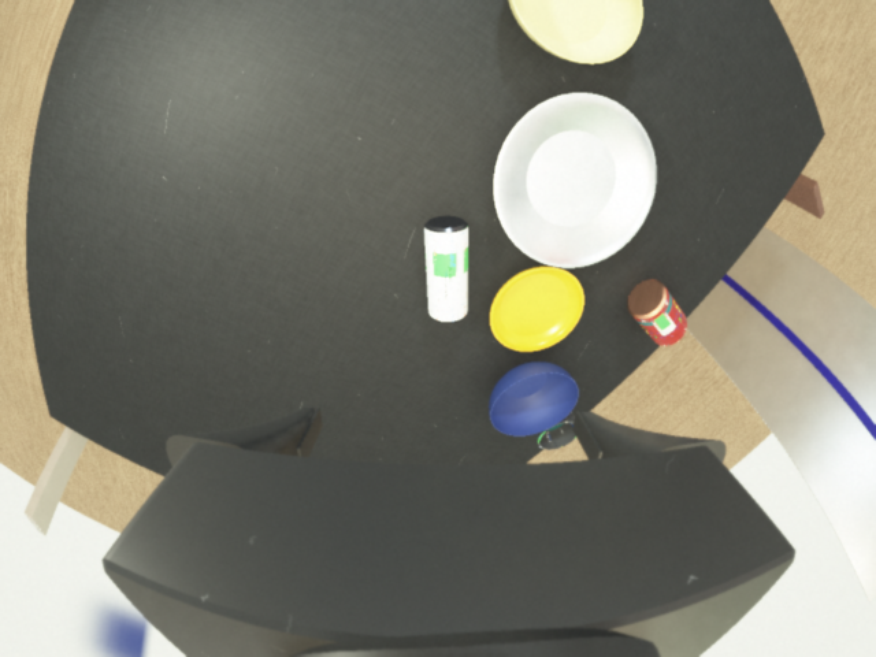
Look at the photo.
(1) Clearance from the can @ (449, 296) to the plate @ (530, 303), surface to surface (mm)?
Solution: 38
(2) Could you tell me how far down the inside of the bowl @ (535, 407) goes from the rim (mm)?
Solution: 61
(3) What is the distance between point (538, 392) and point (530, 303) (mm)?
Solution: 203
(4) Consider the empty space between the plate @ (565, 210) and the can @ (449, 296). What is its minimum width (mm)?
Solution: 39
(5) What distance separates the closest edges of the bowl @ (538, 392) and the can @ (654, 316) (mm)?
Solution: 142
